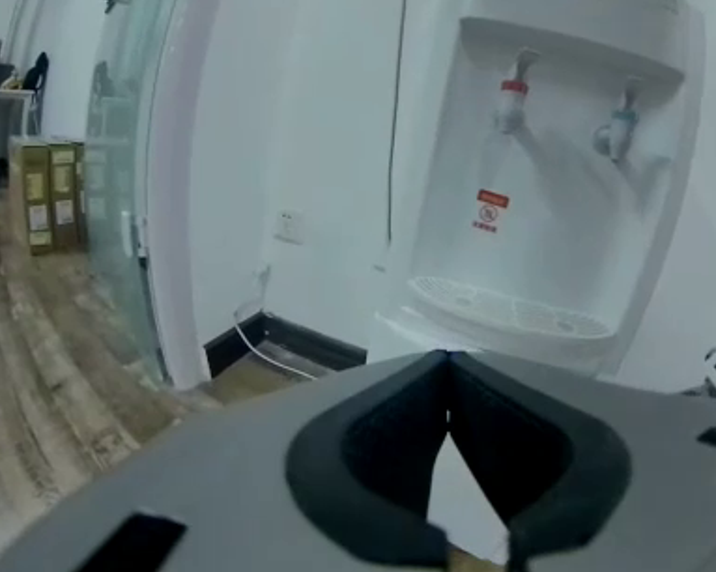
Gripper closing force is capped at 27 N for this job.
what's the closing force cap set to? The closing force cap is 27 N.
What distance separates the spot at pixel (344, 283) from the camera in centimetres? Looks like 69.6 cm.
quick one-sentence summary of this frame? A dark-tipped gripper is in front of a white water dispenser with two taps, next to a glass door.
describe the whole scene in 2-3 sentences A white water dispenser with two taps and a drip tray stands against a white wall, with a wall socket and a white cable to its left. Further left, a glass door opens onto a wood-look floor with cardboard boxes in the background. The gripper's grey body and black fingers fill the bottom of the view.
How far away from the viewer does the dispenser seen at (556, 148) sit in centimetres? It's roughly 21.5 cm from the lens.
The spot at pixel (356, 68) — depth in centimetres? 48.9 cm.
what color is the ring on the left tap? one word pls Red
